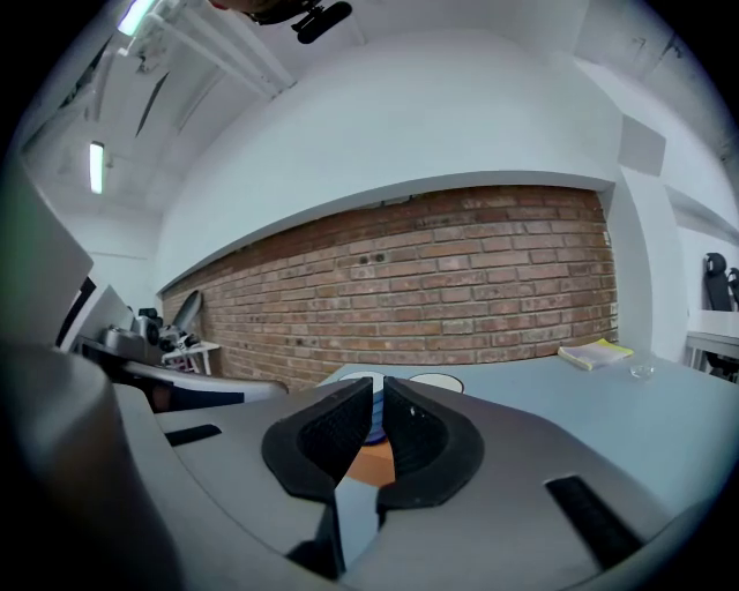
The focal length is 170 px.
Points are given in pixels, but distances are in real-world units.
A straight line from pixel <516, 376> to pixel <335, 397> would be 59 centimetres long.
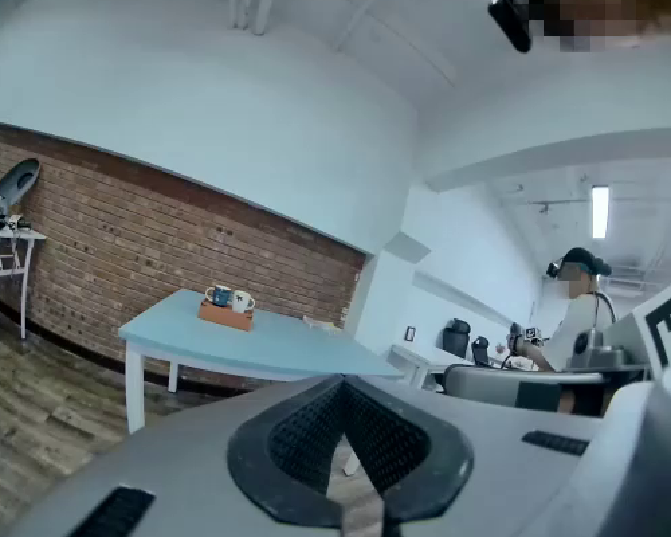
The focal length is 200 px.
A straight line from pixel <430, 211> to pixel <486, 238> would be 152 centimetres long.
